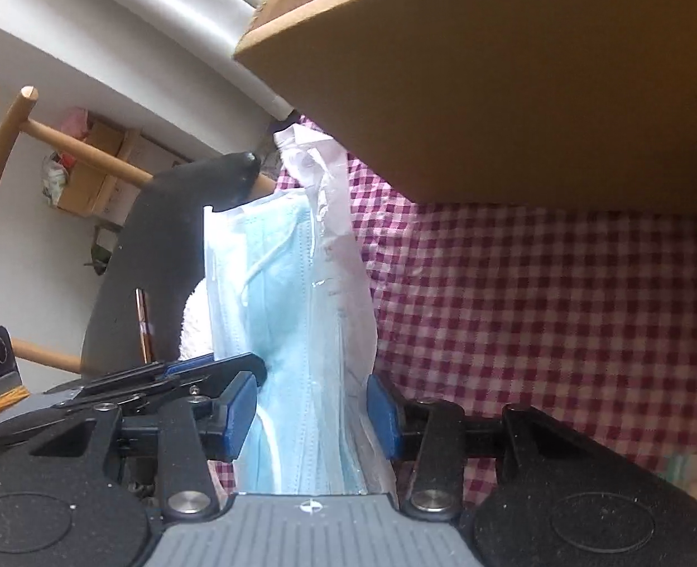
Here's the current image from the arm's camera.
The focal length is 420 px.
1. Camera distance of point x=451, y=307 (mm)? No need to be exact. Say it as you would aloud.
One hundred eighty-one millimetres.
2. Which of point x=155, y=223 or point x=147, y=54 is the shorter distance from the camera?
Point x=155, y=223.
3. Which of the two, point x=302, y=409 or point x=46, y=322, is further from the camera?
Point x=46, y=322.
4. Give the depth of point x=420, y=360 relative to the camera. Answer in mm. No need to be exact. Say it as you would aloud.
One hundred eighty-three millimetres.
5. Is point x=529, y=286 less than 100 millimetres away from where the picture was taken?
No.
